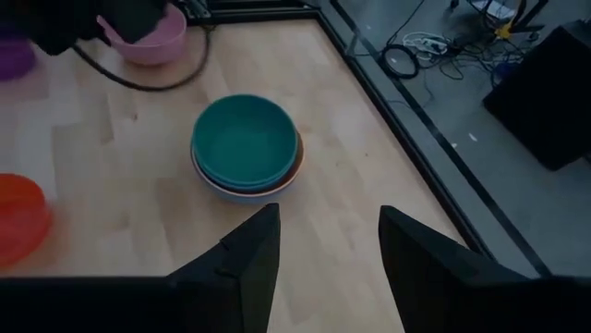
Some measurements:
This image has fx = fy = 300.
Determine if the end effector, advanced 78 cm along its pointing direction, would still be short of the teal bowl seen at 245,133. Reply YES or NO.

NO

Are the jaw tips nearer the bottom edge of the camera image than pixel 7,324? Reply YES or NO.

NO.

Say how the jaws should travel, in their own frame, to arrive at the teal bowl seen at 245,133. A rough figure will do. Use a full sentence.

In the gripper frame, the offset from the fingertips to the teal bowl seen at 245,133 is 9 cm left, 6 cm down and 37 cm forward.

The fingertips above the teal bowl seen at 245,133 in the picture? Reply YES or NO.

NO.

